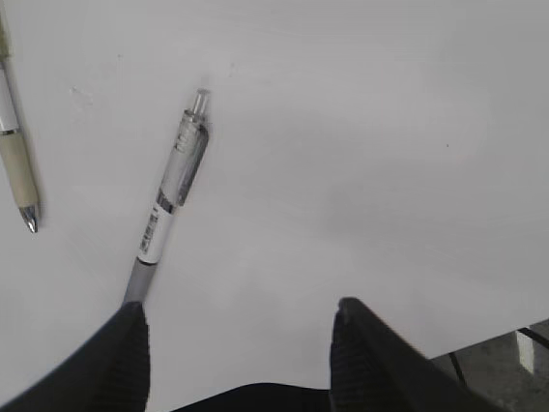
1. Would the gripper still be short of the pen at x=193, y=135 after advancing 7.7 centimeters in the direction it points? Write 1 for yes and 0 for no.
1
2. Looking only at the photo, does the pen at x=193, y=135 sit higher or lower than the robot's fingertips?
higher
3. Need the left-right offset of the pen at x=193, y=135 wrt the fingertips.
left by 0.019 meters
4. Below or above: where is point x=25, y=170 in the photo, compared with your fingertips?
above
